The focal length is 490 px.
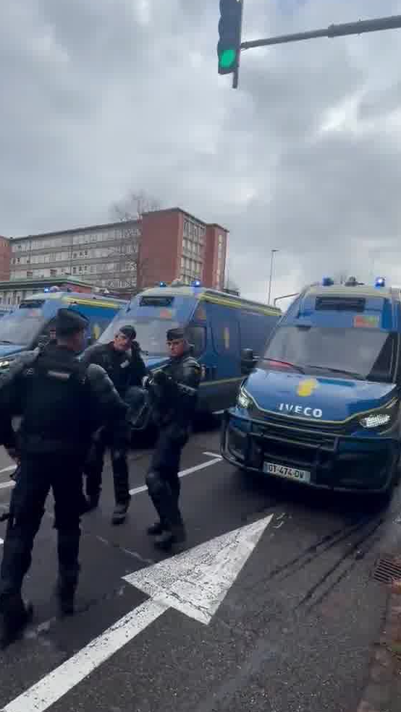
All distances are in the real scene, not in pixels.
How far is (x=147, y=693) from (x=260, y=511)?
2.99 metres

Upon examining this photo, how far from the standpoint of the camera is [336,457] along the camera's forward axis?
516cm

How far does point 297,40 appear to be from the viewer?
607cm

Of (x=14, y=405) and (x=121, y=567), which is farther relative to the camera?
(x=121, y=567)

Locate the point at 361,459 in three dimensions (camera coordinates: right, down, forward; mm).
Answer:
(1689, 1090, 5192)

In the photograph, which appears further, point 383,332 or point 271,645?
point 383,332

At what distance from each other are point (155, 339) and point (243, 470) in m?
3.76

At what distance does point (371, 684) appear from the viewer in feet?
9.30

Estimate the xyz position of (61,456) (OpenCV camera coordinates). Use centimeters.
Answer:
(-90, 65, 313)

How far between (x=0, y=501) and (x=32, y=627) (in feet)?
8.23

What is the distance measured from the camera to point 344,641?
322 cm

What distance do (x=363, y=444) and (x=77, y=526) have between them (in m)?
3.16

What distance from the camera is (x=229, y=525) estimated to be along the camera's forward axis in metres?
5.01

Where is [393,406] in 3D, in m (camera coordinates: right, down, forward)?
(2.17, 0.58, 5.60)

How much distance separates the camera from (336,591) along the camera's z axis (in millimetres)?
3881

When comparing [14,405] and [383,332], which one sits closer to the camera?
[14,405]

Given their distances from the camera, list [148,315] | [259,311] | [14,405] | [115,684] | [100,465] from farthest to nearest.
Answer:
1. [259,311]
2. [148,315]
3. [100,465]
4. [14,405]
5. [115,684]

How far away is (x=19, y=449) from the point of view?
319 centimetres

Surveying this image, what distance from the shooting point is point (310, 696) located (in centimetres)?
270

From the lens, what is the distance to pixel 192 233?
7167 centimetres

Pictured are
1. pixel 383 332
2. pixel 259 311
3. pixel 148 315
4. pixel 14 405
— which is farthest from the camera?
pixel 259 311

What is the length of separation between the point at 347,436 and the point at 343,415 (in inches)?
9.1

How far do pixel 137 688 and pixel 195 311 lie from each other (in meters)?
7.26
